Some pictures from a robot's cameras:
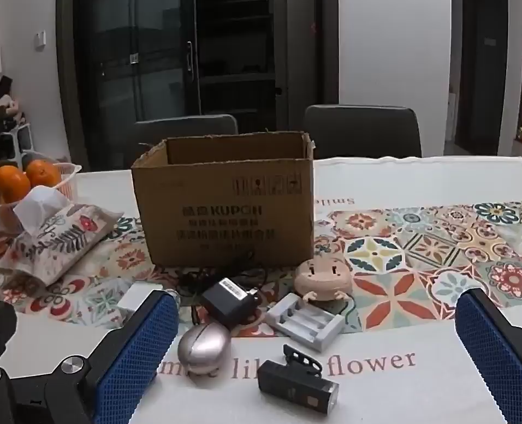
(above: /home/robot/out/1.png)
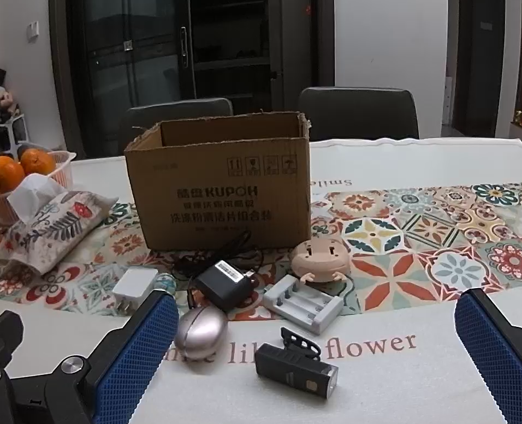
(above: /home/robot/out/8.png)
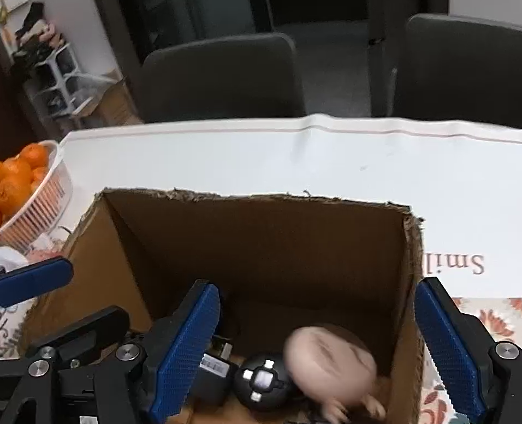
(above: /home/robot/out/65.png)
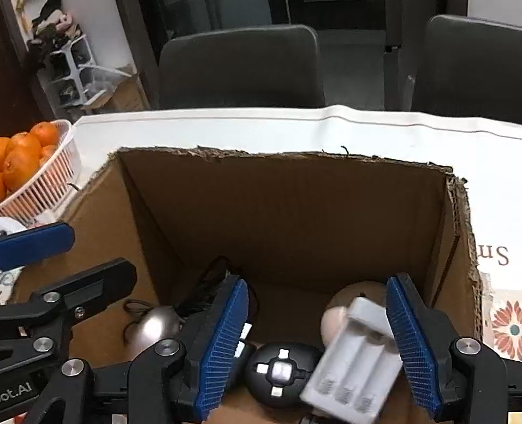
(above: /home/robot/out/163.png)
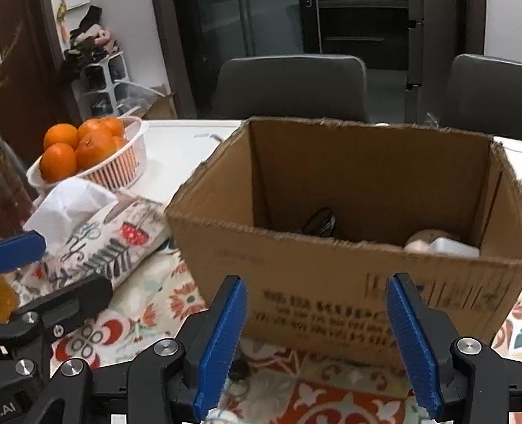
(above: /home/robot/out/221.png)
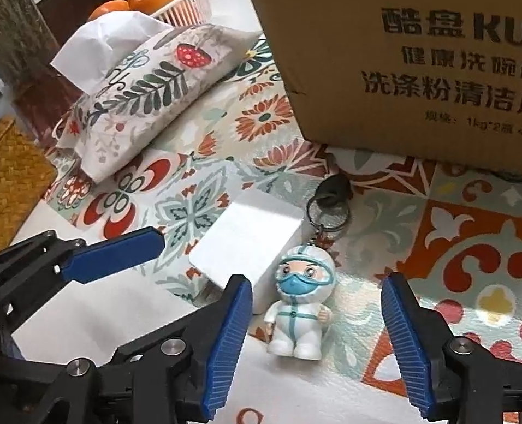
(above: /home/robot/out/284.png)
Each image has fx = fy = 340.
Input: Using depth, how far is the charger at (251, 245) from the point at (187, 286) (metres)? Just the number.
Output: 0.054
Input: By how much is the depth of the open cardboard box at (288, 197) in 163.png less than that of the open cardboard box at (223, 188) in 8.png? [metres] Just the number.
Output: 0.194
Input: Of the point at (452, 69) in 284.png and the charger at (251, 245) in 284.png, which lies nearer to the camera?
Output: point at (452, 69) in 284.png
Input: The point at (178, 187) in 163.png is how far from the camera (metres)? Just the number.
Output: 0.238
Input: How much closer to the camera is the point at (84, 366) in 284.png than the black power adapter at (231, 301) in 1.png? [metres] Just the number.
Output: 0.285
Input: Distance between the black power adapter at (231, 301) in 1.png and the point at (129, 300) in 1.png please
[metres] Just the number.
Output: 0.130
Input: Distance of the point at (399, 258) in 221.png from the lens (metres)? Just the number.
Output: 0.158
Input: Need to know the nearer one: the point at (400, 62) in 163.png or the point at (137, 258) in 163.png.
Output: point at (137, 258) in 163.png
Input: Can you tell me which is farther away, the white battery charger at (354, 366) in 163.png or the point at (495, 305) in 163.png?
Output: point at (495, 305) in 163.png
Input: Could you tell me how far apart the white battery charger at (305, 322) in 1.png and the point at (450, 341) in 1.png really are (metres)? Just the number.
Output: 0.157
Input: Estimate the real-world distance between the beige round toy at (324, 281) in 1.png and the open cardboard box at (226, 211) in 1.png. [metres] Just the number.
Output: 0.145
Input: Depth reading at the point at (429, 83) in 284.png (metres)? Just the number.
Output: 0.129
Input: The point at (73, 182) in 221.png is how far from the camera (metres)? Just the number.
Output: 0.371
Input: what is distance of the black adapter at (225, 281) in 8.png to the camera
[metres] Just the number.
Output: 0.356
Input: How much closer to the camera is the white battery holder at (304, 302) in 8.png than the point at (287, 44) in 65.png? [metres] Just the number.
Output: 0.179
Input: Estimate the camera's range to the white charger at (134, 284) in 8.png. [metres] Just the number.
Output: 0.371
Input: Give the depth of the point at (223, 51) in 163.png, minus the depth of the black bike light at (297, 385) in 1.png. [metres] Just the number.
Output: 0.341
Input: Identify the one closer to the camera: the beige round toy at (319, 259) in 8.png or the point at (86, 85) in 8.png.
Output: beige round toy at (319, 259) in 8.png
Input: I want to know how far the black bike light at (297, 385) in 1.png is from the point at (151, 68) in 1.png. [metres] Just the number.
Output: 1.786
